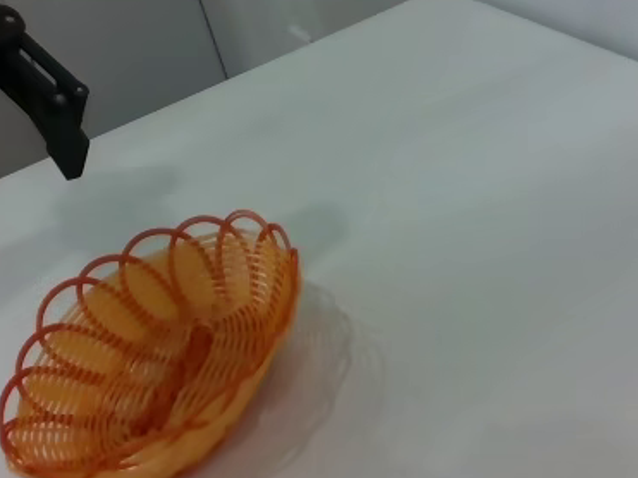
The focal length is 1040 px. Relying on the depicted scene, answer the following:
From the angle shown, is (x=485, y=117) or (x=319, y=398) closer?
(x=319, y=398)

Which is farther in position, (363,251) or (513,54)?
(513,54)

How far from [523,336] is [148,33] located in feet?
5.444

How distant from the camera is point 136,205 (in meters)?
0.735

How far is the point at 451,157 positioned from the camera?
27.19 inches

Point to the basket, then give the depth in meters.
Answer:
(155, 355), 0.554 meters

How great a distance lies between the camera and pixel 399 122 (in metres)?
0.748

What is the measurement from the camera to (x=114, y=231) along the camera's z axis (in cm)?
71.2

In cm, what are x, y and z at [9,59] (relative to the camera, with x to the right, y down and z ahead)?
(-13.9, -8.1, 47.2)

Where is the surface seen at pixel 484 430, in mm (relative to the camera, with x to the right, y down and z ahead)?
(76, 88, 476)

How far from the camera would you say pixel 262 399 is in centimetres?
52.9

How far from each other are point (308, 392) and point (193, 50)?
1.667 meters

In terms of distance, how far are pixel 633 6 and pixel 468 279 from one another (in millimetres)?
263

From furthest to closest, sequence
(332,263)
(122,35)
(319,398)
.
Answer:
(122,35), (332,263), (319,398)

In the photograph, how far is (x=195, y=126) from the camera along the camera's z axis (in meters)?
0.823

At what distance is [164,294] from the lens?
0.570m

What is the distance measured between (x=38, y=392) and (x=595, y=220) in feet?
1.043

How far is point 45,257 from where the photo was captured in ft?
2.308
